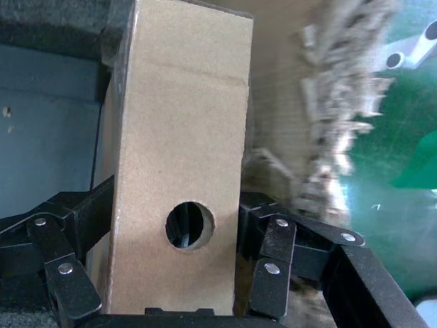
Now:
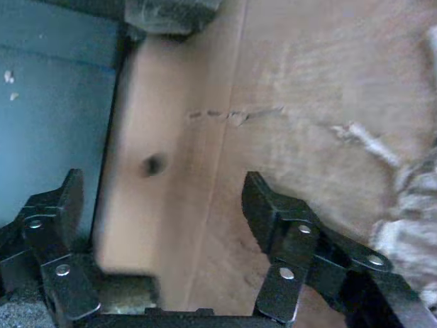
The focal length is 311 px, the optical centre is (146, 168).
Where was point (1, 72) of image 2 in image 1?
[0, 108]
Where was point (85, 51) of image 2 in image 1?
[71, 88]
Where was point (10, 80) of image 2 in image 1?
[8, 115]
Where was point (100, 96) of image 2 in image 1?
[86, 125]
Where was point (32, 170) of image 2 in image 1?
[29, 192]
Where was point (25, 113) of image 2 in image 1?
[22, 143]
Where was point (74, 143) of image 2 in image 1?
[65, 167]
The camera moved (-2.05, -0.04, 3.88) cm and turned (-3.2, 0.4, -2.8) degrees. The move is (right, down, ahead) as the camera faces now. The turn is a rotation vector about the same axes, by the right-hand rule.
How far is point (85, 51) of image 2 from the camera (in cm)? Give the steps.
In image 1: (71, 88)
Lens distortion: small
Without the rotation = (71, 88) rotated by (3.2, -0.4, 2.8) degrees = (72, 65)
Disparity in y = 65 - 51 = 14 px
Pixels from centre = 65 - 168 = -103 px
Depth = (focal length * move down - pixels from centre * move ahead) / disparity = (311 * (-0.04) - (-103) * 3.88) / 14 = (-12.44 - (-399.64)) / 14 = 387.2 / 14 = 27.7 cm
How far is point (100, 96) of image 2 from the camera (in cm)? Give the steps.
In image 1: (86, 125)
Lens distortion: small
Without the rotation = (86, 125) rotated by (3.2, -0.4, 2.8) degrees = (86, 104)
Disparity in x = 86 - 100 = -14 px
Pixels from centre = 86 - 146 = -60 px
Depth = (focal length * move right - pixels from centre * move ahead) / disparity = (311 * (-2.05) - (-60) * 3.88) / (-14) = (-637.55 - (-232.8)) / (-14) = -404.75 / (-14) = 28.9 cm
